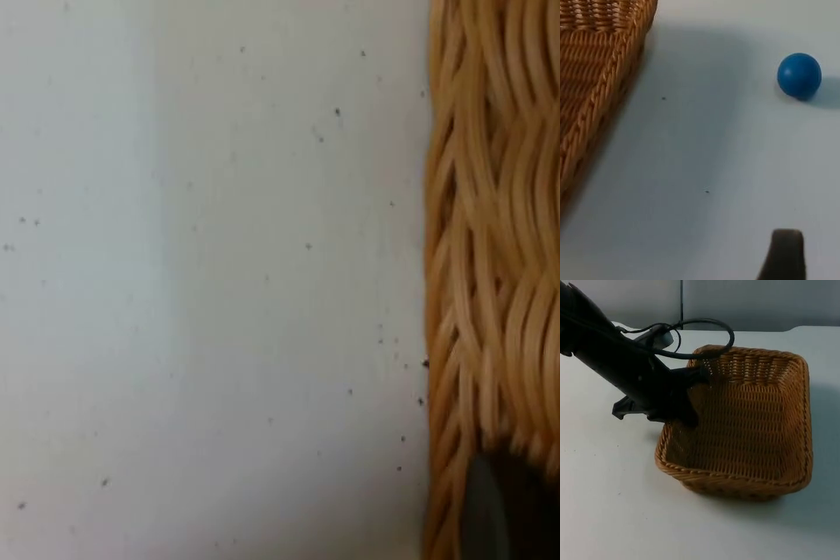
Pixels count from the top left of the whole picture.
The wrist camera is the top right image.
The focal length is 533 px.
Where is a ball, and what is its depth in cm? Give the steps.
Position in the image: (799, 74)
Endpoints: (789, 96), (809, 55)
Size in the image = √((809 − 789)² + (96 − 55)²) = 46 px
Actual size ≈ 4.3 cm
Distance = focal length × actual size / size in the image = 533 × 4.3 / 46 = 49.8 cm
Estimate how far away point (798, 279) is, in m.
0.095
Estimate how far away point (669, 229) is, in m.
0.434
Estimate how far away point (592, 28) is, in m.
0.578
